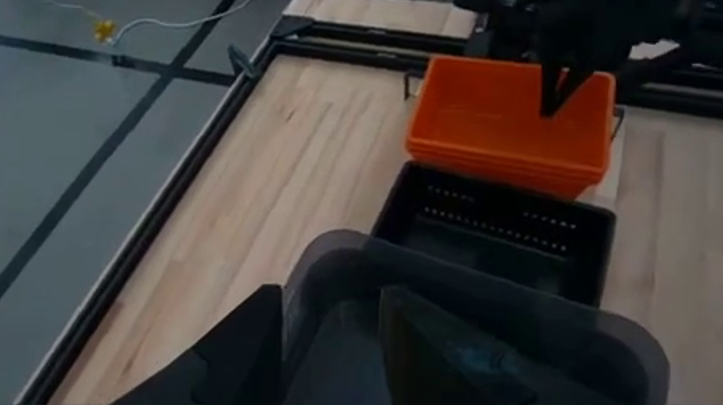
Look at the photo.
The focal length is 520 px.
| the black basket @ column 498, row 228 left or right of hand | right |
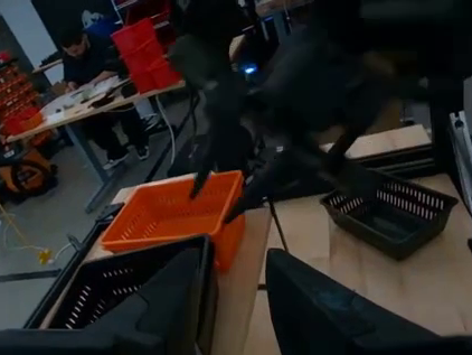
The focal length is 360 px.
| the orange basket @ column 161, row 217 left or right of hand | left |
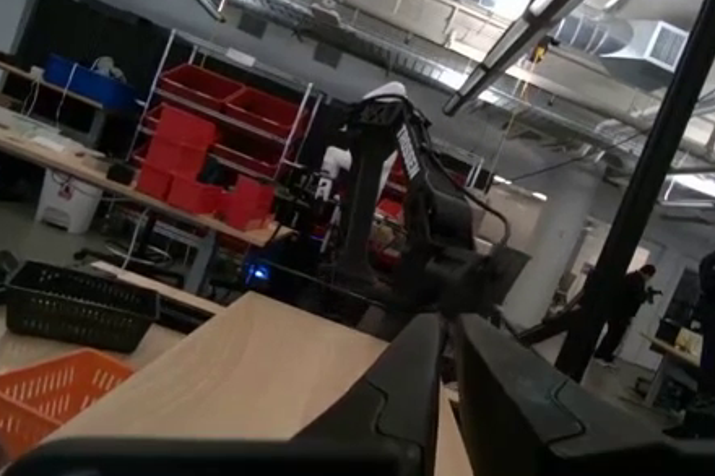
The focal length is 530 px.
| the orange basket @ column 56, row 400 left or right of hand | left |
